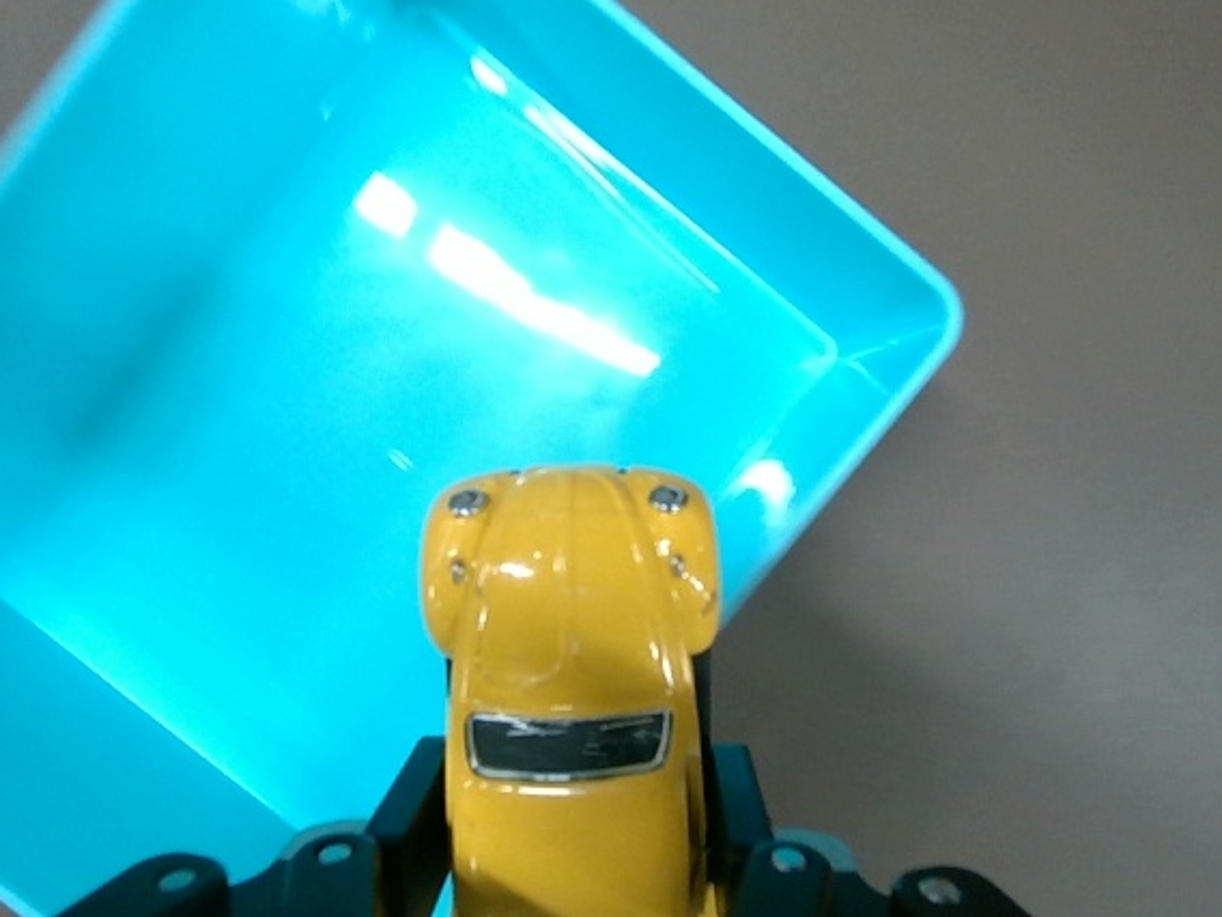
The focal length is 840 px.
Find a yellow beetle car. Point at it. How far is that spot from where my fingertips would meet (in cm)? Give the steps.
Where the fingertips would meet: at (582, 815), depth ≈ 16.4 cm
Yellow beetle car: at (569, 577), depth ≈ 13.0 cm
Forward = object depth - fingertip depth = 13.0 - 16.4 = -3.4 cm
Right of the fingertips ≈ 0.0 cm
Down from the fingertips ≈ -5.0 cm
Total distance = √(forward² + right² + down²) = √((-3.4)² + 0.0² + (-5.0)²) = 6.0 cm
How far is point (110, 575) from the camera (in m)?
0.34
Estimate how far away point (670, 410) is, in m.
0.34
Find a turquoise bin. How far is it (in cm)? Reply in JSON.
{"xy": [330, 248], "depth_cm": 33.3}
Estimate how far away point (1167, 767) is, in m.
0.35
